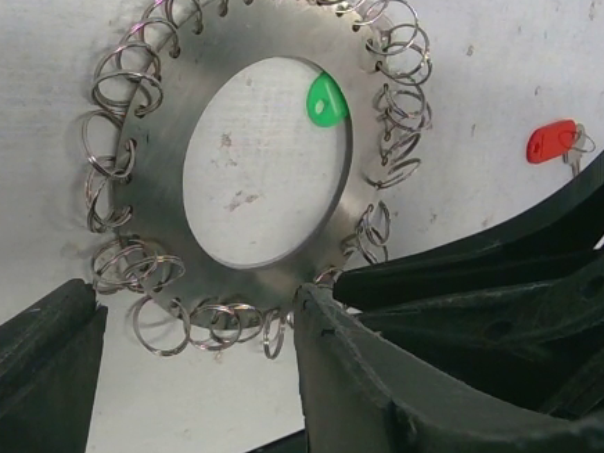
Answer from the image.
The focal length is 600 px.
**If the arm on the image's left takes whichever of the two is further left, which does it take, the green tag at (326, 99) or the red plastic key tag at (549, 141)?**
the green tag

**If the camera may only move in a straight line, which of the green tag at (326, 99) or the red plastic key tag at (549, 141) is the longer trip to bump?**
the red plastic key tag

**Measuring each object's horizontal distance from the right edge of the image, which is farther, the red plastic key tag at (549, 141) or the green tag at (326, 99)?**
the green tag

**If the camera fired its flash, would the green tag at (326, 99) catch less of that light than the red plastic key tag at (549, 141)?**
no

